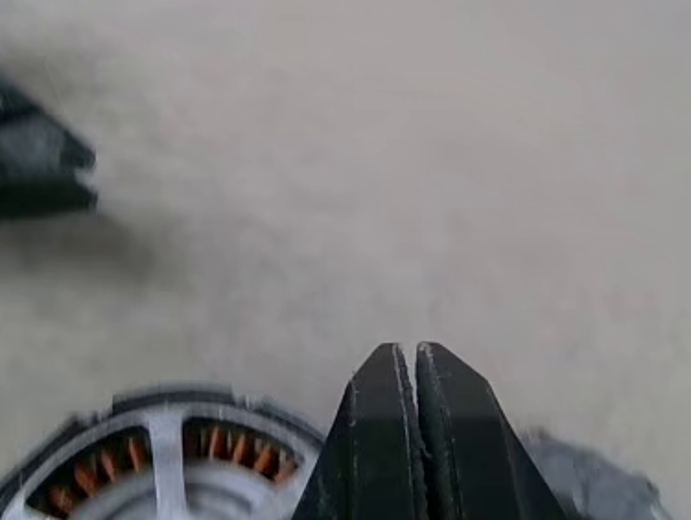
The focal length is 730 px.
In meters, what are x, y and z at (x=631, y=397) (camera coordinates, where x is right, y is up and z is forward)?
(0.082, -0.039, 0.209)

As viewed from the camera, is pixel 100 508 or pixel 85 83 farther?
pixel 85 83

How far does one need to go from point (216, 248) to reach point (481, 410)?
15.8cm

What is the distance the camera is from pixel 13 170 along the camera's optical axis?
177mm

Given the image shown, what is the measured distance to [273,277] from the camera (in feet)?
0.727

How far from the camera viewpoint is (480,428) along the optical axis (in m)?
0.076

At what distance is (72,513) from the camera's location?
141 millimetres

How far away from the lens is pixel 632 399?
0.684 feet

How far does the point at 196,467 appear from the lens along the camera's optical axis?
150 millimetres

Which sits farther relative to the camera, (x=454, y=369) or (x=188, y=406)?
(x=188, y=406)

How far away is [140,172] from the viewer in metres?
0.241

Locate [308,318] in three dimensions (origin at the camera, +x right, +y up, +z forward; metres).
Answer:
(-0.011, -0.017, 0.213)

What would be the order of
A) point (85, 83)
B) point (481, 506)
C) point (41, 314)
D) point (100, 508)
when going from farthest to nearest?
point (85, 83)
point (41, 314)
point (100, 508)
point (481, 506)

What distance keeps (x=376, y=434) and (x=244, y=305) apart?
0.463 ft

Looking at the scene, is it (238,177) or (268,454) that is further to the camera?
(238,177)

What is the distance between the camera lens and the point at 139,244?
0.726 feet

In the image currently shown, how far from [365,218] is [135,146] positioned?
83 millimetres

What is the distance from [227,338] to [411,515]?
144 millimetres

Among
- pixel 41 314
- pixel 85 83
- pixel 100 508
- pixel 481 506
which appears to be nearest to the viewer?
pixel 481 506

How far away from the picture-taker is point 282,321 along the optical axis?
211 mm

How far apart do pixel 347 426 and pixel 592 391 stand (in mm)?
149

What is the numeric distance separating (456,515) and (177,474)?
3.67 inches

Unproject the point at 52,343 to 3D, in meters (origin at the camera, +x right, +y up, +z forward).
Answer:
(-0.079, -0.023, 0.193)
